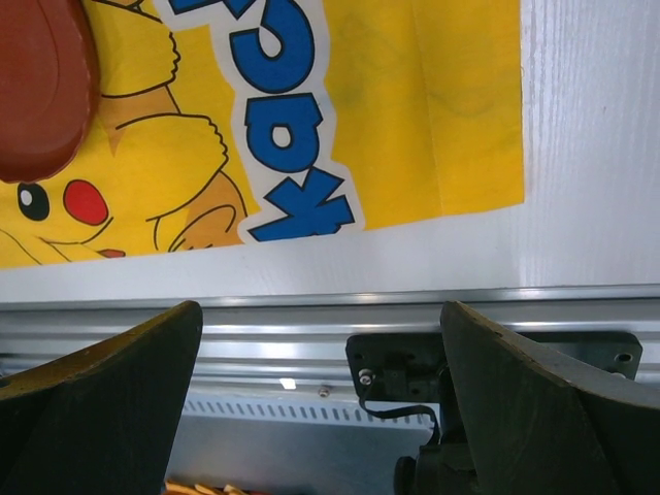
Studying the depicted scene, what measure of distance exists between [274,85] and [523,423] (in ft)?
0.635

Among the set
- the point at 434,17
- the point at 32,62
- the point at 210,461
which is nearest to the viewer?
the point at 434,17

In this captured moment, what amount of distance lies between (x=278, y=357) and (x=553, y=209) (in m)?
0.238

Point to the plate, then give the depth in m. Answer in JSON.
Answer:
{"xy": [36, 83], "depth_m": 0.237}

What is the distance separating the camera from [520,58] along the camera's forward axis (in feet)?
0.616

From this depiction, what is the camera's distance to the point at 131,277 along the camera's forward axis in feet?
1.074

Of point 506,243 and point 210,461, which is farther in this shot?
point 210,461

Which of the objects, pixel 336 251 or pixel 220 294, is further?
pixel 220 294

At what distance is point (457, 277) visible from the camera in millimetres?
267

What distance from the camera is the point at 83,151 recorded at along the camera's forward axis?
25.9 centimetres

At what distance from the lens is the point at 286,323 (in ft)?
1.064

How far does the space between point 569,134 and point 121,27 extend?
239 millimetres

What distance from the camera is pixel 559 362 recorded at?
0.293ft

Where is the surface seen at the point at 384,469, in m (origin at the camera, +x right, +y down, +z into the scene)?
(0.056, 0.226, 0.414)

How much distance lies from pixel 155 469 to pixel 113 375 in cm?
3.9

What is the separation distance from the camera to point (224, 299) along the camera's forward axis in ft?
1.067

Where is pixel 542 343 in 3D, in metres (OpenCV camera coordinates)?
(0.145, 0.063, 0.273)

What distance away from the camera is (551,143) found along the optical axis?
0.208 metres
